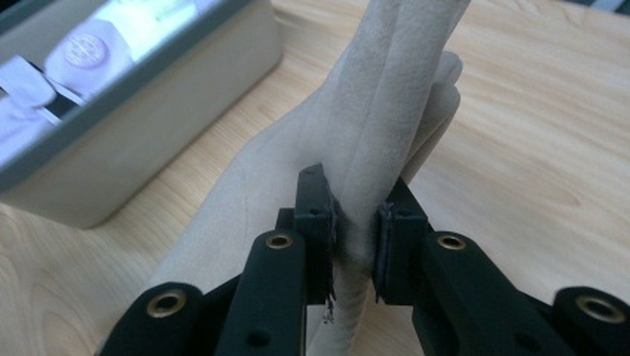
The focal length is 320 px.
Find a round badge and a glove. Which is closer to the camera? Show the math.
Round badge: at (86, 48), depth: about 25.5 cm
Glove: at (366, 128), depth: about 8.3 cm
Comparison: 8.3 < 25.5
Answer: glove
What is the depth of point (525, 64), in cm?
26.3
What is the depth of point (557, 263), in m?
0.185
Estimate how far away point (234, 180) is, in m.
0.127
